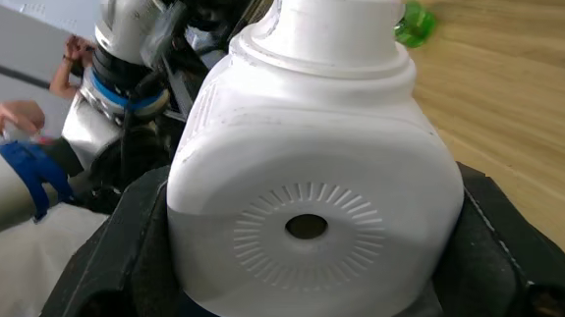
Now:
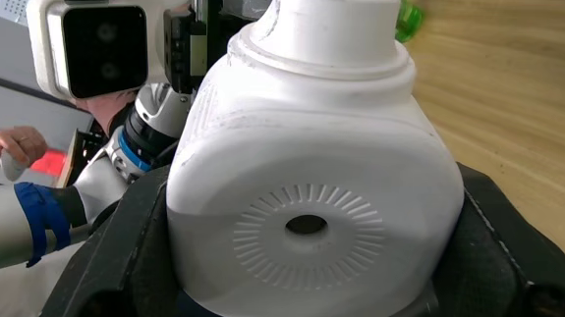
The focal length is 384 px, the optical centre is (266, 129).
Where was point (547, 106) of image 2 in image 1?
out of view
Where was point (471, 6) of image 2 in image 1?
[487, 13]
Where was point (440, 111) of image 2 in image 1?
[453, 119]
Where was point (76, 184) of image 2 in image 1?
moved
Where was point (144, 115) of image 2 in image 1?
moved
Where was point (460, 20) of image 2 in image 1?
[475, 27]
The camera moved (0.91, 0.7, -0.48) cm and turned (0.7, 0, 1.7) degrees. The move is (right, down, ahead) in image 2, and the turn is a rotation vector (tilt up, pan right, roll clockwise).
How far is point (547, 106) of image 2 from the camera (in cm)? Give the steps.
Match in image 1: out of view, so can't triangulate
Depth ~ 27.5 cm
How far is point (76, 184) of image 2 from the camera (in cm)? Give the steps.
Match in image 1: it moved, so can't triangulate
Depth ~ 33.8 cm
